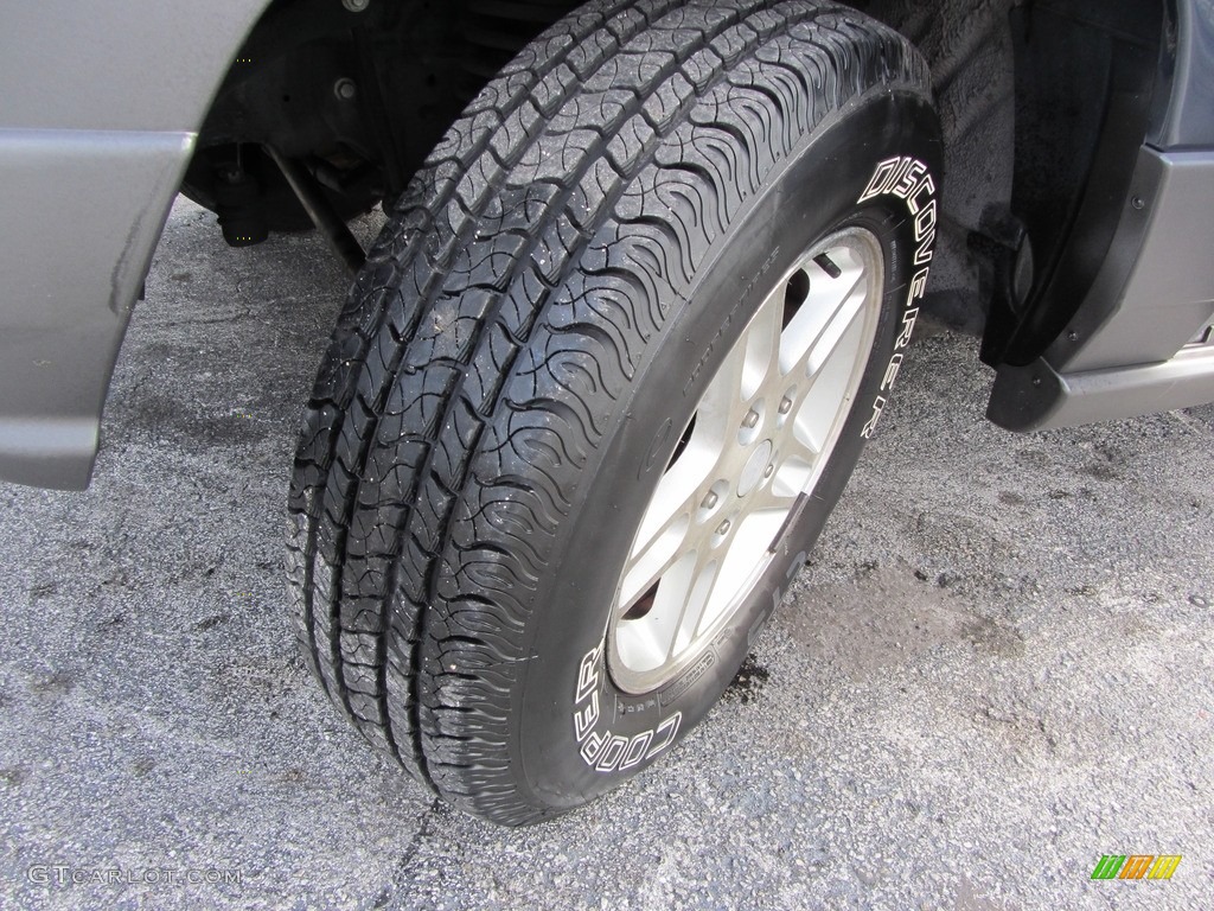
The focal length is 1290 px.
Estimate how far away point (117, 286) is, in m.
0.84
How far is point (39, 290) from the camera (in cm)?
82.9
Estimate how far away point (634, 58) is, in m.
0.95
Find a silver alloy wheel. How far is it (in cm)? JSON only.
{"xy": [746, 460], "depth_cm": 116.5}
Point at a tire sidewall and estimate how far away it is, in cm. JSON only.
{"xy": [652, 421], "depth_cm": 93.6}
